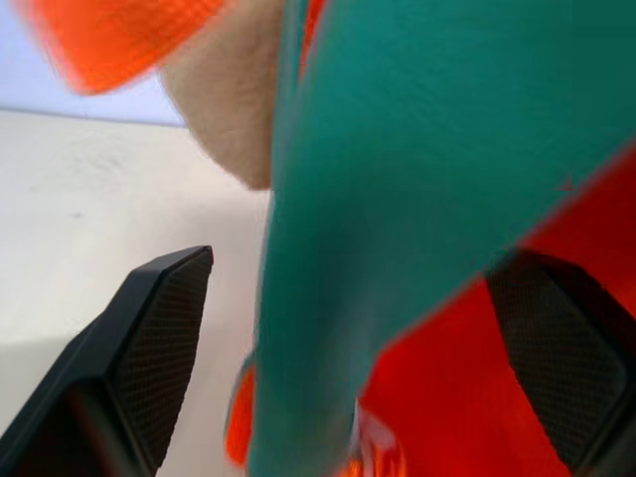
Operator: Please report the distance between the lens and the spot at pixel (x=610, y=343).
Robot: 0.061 meters.
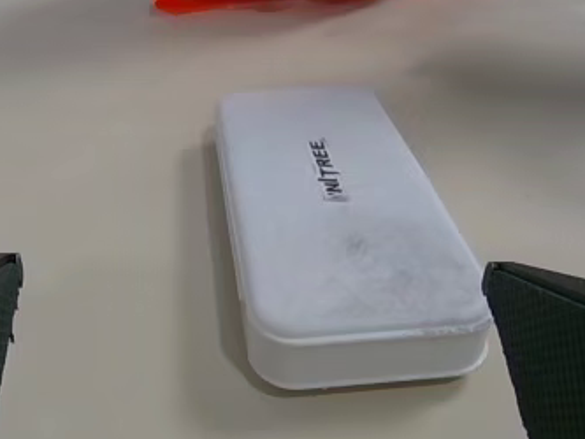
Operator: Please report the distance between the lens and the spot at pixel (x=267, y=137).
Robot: 0.280 meters.
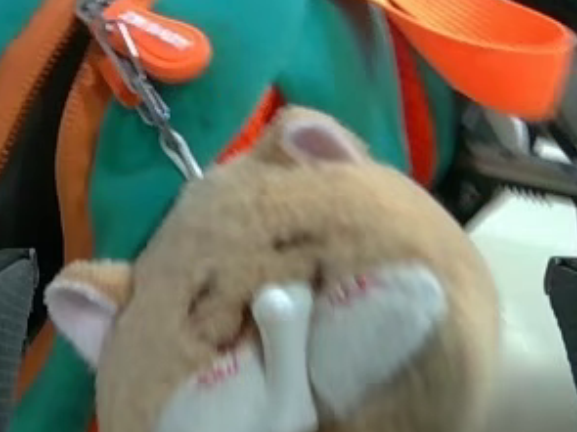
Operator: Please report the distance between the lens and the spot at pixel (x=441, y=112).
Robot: 0.241 meters.
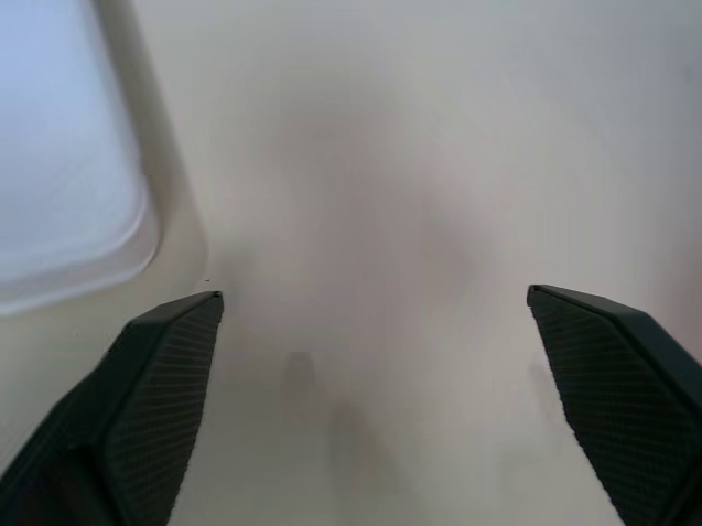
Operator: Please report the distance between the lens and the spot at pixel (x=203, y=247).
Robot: 0.137 meters.
